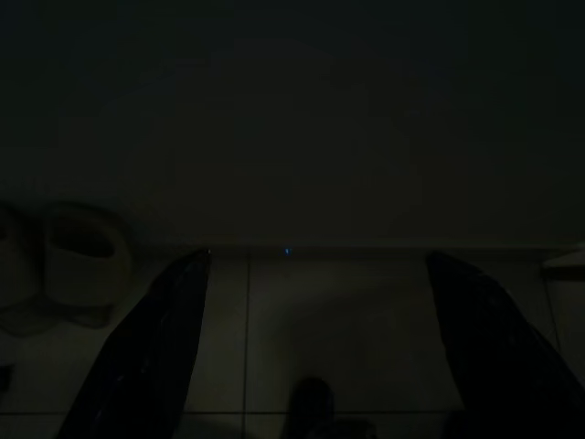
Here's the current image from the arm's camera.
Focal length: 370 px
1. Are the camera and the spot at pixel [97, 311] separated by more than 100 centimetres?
no
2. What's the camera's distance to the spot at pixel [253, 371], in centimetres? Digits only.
63.3
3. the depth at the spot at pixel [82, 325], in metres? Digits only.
0.621
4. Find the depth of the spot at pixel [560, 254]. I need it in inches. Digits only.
28.3
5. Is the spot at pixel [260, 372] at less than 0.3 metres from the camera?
no
